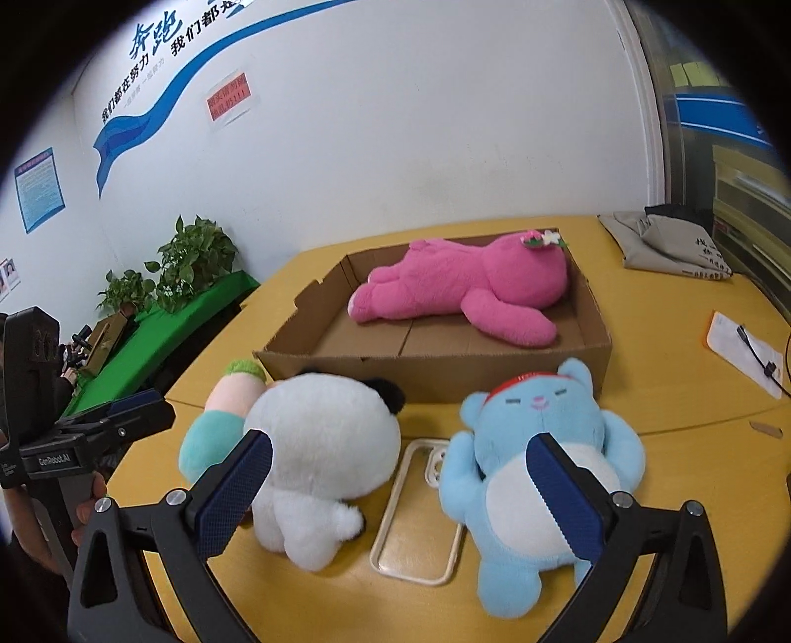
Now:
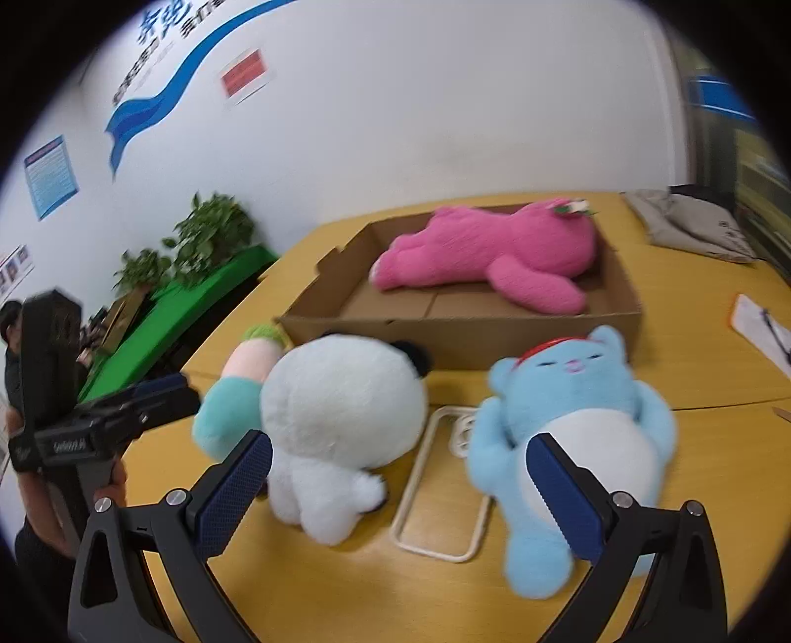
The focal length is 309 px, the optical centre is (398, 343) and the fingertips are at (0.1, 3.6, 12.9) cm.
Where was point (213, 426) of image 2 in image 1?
[198, 459]
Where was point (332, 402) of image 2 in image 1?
[311, 438]
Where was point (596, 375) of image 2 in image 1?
[561, 411]
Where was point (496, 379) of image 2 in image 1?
[467, 413]
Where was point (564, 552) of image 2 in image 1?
[533, 576]
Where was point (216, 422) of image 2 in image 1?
[200, 455]
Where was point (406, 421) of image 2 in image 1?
[381, 456]
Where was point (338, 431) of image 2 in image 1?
[316, 466]
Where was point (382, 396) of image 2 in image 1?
[358, 433]
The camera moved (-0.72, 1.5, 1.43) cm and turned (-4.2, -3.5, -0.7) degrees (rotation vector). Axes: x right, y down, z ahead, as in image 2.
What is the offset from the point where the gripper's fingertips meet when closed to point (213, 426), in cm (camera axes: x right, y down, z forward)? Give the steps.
Same point in image 1: (198, 459)
Lens distortion: too large to triangulate
Depth ≈ 25.6 cm
Right of the camera ≈ -18.2 cm
Down from the camera ≈ 8.2 cm
From the fingertips = (right, down, depth) - fingertips = (-18.2, 8.2, 25.6) - (0.1, 3.6, 12.9) = (-18.3, 4.6, 12.7) cm
Between the fingers? no
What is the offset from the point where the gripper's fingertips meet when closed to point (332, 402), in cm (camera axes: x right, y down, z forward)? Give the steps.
Same point in image 1: (311, 438)
Lens distortion: too large to triangulate
Depth ≈ 22.4 cm
Right of the camera ≈ -4.9 cm
Down from the camera ≈ 4.4 cm
From the fingertips = (right, down, depth) - fingertips = (-4.9, 4.4, 22.4) - (0.1, 3.6, 12.9) = (-5.0, 0.8, 9.5) cm
Between the fingers? no
